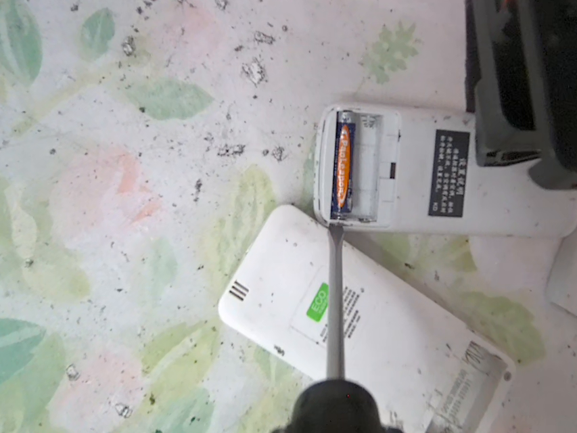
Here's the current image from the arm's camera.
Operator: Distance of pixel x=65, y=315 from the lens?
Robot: 0.206 m, roughly.
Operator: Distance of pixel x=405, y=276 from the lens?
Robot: 0.220 m, roughly.
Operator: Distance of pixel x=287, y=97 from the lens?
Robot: 0.216 m, roughly.
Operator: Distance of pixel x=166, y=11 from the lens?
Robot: 0.211 m, roughly.
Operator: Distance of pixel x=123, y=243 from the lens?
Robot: 0.209 m, roughly.
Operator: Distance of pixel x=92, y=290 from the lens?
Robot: 0.207 m, roughly.
